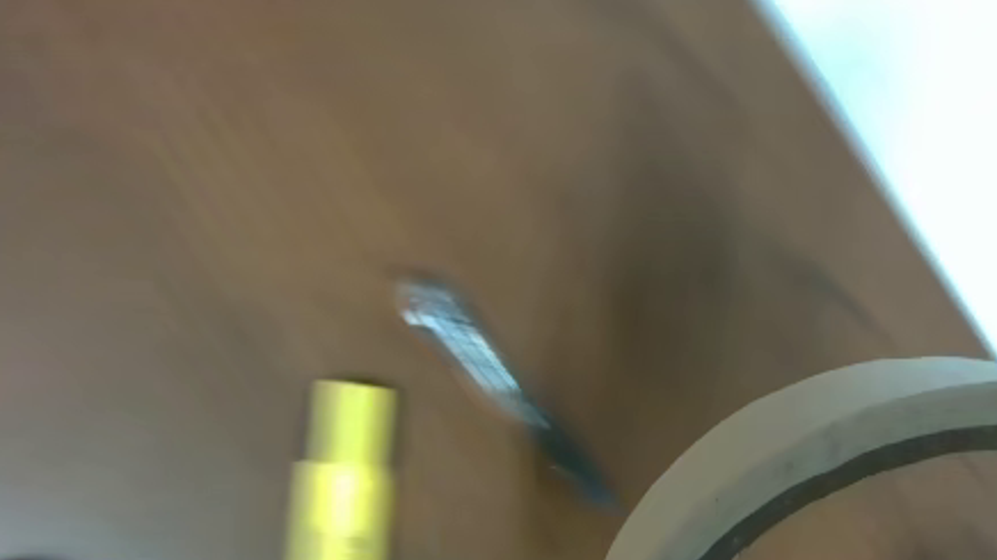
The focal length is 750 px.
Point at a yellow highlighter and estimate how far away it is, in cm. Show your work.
Location: (341, 506)
Edge pixels: (288, 525), (388, 533)
Size in pixels = sqrt((388 - 288)^2 + (533 - 525)^2) = 100 px
Actual size ≈ 4.0 cm
Distance from the camera = focal length * actual size / size in pixels = 750 * 4.0 / 100 = 30.0 cm
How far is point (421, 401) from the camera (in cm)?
32.7
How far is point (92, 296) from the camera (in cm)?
28.5
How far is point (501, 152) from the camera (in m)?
0.361
